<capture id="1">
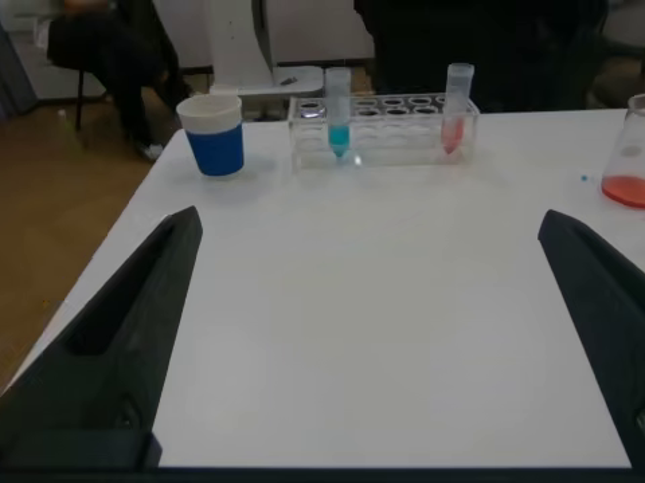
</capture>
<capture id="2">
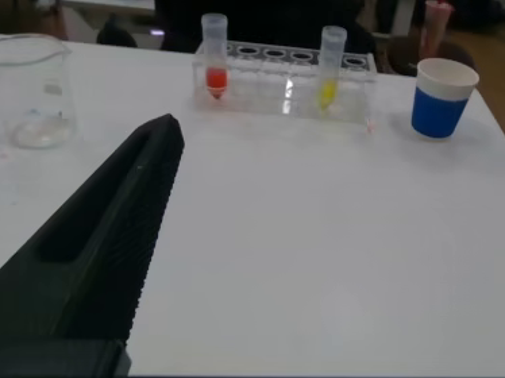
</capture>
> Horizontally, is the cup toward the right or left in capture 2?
right
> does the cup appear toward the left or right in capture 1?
left
